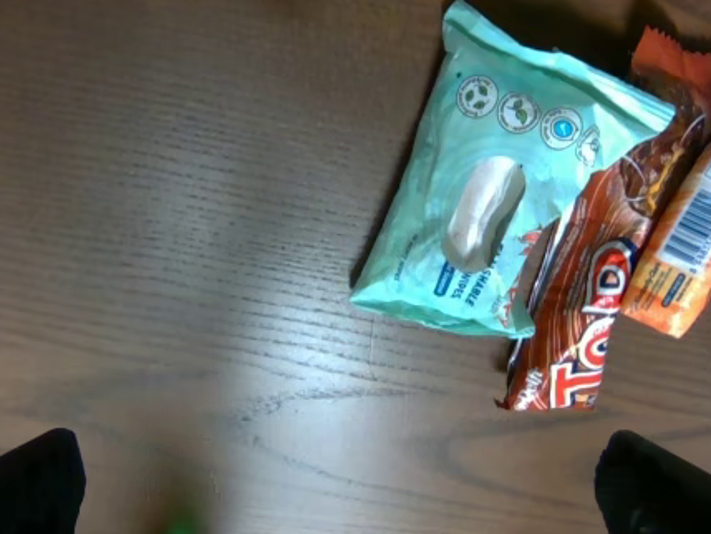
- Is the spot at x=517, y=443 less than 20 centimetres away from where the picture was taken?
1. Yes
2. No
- 2. No
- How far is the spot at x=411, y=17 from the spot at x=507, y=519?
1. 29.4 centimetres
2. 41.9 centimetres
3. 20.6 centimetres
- 1. 29.4 centimetres
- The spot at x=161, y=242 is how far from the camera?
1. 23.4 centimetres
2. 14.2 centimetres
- 1. 23.4 centimetres
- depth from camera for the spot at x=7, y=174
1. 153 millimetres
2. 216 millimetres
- 2. 216 millimetres
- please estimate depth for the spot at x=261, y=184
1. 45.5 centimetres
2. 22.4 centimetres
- 2. 22.4 centimetres
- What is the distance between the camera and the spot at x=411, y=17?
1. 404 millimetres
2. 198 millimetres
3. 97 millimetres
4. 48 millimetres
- 2. 198 millimetres
